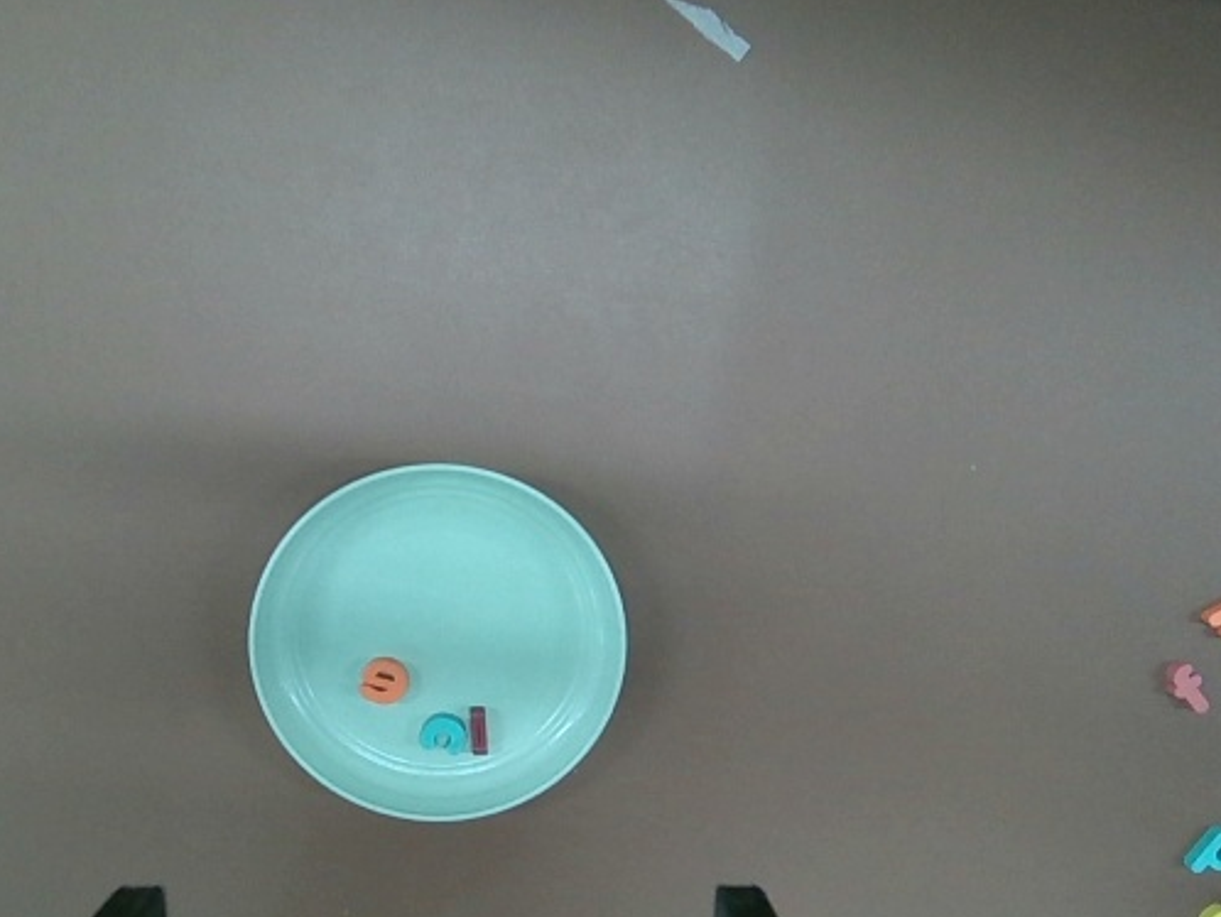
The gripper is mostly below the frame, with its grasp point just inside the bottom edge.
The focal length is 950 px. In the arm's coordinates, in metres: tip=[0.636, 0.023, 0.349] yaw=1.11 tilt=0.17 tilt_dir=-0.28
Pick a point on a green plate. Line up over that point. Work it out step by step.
Green plate: pixel (442, 570)
Spot straight below the gripper: (462, 503)
Offset right in the picture ≈ -0.012 m
Offset up in the picture ≈ -0.036 m
Picture right, in the arm's axes = (cos(yaw), sin(yaw)) = (cos(1.11), sin(1.11)) = (0.445, 0.896)
Picture up, in the arm's axes = (-sin(yaw), cos(yaw)) = (-0.896, 0.445)
Move = offset right × picture right + offset up × picture up = -0.012 × (0.445, 0.896) + (-0.036) × (-0.896, 0.445) = (0.027, -0.027) m
Target = tip + move = (0.636, 0.023) + (0.027, -0.027) = (0.663, -0.004) m
Distance to move = √(0.027² + (-0.027)²) = 0.038 m
Already lined up (within 0.02 m)? 0.038 ≥ 0.02, so no
